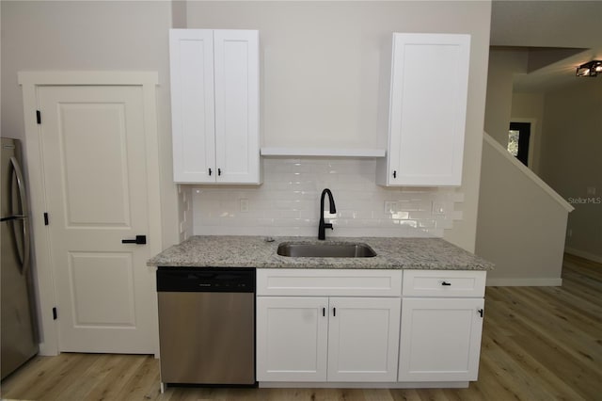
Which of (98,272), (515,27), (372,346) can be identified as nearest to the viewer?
(372,346)

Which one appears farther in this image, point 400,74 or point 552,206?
point 552,206

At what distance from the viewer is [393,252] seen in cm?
198

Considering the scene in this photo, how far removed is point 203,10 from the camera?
222cm

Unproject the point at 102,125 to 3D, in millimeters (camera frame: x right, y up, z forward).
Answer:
(-1431, 540, 2062)

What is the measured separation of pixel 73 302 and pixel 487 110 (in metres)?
5.61

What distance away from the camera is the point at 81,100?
2.04 m

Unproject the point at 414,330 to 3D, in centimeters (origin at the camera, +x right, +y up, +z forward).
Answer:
(72, -82, 180)

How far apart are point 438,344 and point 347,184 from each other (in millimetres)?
1284

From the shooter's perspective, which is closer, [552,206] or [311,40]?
[311,40]

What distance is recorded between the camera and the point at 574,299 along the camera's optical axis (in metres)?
3.26

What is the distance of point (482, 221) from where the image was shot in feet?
11.5

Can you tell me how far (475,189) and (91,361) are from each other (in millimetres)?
3328

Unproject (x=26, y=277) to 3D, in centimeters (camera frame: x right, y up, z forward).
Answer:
(-203, -57, 211)

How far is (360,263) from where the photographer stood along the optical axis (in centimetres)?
176

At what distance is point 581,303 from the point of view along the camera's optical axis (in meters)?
3.17

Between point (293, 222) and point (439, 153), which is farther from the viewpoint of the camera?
point (293, 222)

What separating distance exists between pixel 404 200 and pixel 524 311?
6.32ft

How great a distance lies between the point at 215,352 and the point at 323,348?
677 mm

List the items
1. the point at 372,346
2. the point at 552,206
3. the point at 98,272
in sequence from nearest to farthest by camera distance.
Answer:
the point at 372,346 → the point at 98,272 → the point at 552,206

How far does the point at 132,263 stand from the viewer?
7.07ft

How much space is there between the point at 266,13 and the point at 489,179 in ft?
10.2

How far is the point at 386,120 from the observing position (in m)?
2.16
